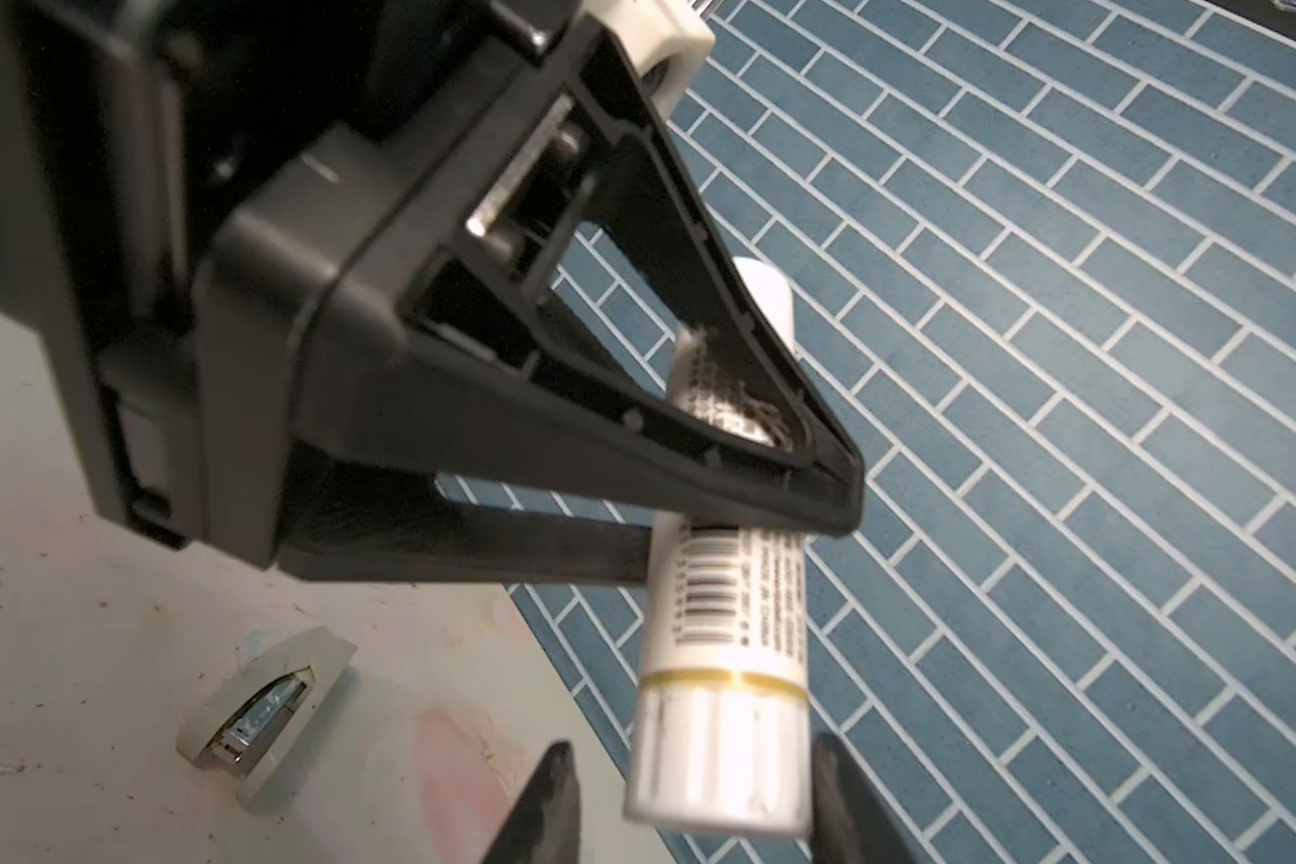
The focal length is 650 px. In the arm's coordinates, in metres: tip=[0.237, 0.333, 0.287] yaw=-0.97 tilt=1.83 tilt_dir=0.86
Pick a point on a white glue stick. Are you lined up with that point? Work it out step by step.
White glue stick: pixel (721, 700)
Where the gripper would land if lowered straight down: (676, 770)
Gap right in the picture ≈ -0.005 m, after correcting for the viewing angle (in raw pixels, the point is right of the landing spot)
Gap up in the picture ≈ -0.007 m, after correcting for the viewing angle (in raw pixels, the point is above the landing spot)
Picture right, in the arm's axes = (cos(yaw), sin(yaw)) = (cos(-0.97), sin(-0.97)) = (0.565, -0.825)
Picture up, in the arm's axes = (-sin(yaw), cos(yaw)) = (0.825, 0.565)
Move = gap right × picture right + gap up × picture up = -0.005 × (0.565, -0.825) + (-0.007) × (0.825, 0.565) = (-0.009, 0.000) m
New position = tip + move = (0.237, 0.333) + (-0.009, 0.000) = (0.228, 0.333) m
Distance to move = √((-0.009)² + 0.000²) = 0.009 m
Lined up (within 0.02 m)? 0.009 < 0.02, so yes
